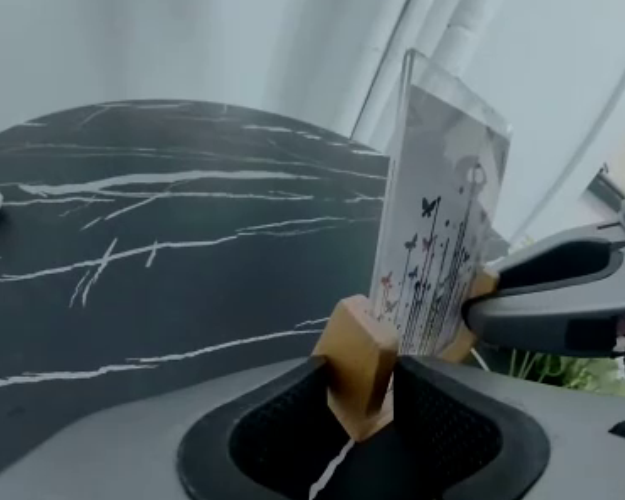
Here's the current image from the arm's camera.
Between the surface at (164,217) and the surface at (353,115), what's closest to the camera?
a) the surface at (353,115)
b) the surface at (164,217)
b
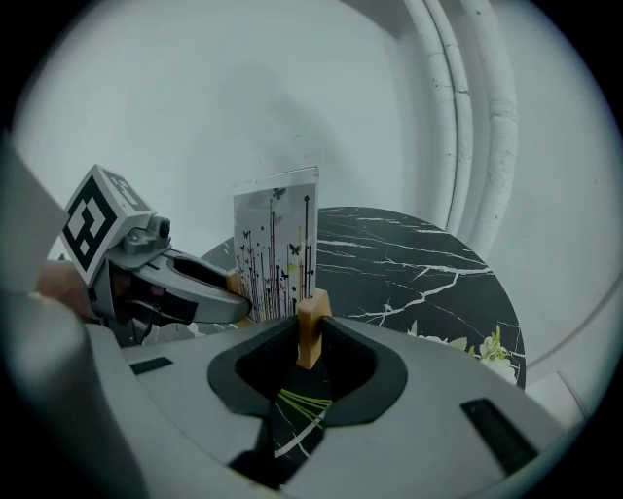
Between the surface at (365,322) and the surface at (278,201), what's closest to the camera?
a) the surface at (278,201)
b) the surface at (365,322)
a
